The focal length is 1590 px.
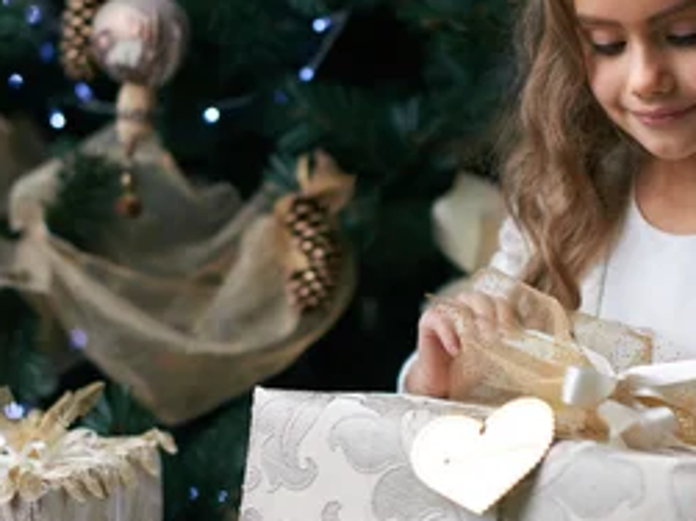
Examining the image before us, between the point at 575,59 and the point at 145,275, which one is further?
the point at 145,275

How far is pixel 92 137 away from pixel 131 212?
116 mm

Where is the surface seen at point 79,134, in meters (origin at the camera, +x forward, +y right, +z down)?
(2.05, -0.35, -0.16)

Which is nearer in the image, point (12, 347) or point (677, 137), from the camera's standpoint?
point (677, 137)

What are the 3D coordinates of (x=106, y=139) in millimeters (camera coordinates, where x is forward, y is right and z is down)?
(1855, -281, -141)

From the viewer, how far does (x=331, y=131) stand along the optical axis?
176cm

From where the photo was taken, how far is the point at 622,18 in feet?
3.94

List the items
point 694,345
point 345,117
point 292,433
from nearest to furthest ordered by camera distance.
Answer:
point 292,433 → point 694,345 → point 345,117

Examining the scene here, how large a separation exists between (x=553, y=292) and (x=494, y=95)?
0.37 metres

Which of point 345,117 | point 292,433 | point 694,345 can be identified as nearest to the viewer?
point 292,433

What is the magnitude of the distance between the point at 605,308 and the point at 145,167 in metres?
0.65

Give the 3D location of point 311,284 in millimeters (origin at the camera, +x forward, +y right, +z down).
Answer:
(1763, -40, 26)

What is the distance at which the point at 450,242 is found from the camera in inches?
69.1

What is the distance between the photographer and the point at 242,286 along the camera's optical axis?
5.92 ft

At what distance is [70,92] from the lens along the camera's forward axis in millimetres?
2030

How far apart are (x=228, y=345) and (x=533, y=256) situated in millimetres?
475

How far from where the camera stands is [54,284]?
180 centimetres

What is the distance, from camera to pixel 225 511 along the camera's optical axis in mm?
1721

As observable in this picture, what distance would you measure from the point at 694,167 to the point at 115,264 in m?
0.73

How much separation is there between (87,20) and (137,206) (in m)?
0.23

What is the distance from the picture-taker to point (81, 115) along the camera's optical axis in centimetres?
204

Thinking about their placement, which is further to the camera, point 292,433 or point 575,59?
point 575,59

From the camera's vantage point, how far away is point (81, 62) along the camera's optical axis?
1871mm
